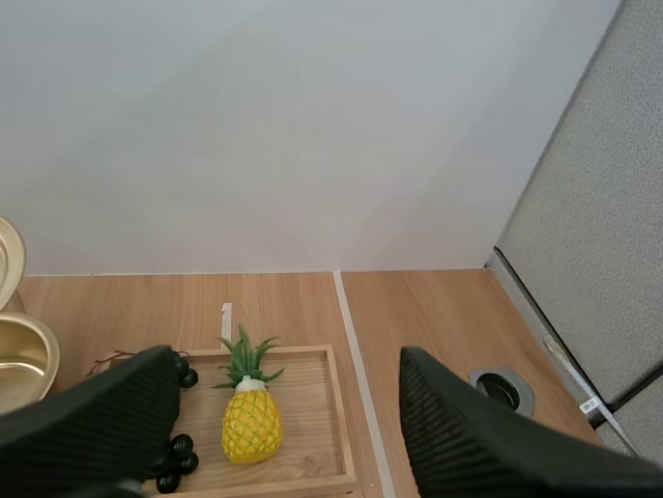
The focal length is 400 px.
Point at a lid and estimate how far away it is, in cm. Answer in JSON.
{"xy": [12, 249], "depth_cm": 35.9}
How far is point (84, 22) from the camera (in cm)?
35.7
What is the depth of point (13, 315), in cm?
41.0
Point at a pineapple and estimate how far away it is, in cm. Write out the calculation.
Location: (252, 438)
Opposite edges: (247, 463), (249, 344)
Size in the image = sqrt((249 - 247)^2 + (463 - 344)^2) = 119 px
Physical size: about 11.6 cm
Depth = focal length * physical size / size in the image = 400 * 11.6 / 119 = 39.0 cm
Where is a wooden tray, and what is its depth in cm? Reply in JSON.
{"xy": [312, 466], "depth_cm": 40.3}
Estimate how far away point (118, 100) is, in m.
0.41
